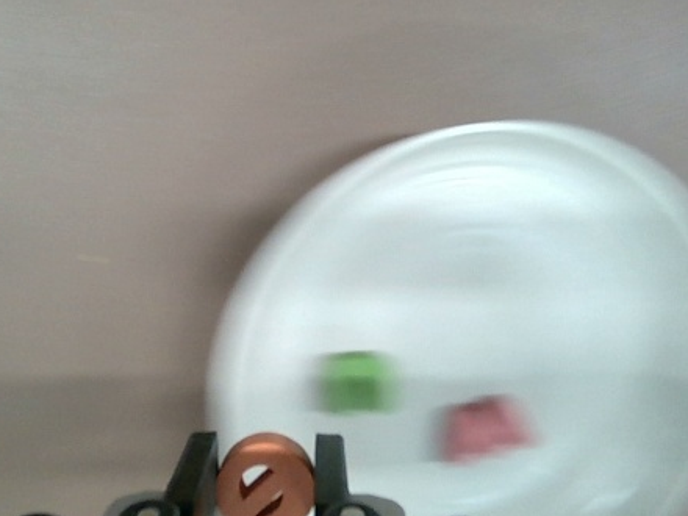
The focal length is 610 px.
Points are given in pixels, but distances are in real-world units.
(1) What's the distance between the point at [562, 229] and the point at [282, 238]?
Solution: About 11.2 centimetres, straight-line.
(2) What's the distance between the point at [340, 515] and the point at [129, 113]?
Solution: About 15.7 centimetres, straight-line.
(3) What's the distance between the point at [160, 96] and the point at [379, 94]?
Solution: About 7.9 centimetres, straight-line.
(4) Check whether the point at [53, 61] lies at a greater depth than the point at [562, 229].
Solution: No
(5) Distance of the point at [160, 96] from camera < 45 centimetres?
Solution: Yes
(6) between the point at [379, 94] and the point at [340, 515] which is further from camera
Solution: The point at [379, 94] is the more distant one.
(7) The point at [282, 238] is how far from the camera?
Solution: Roughly 20.1 centimetres.
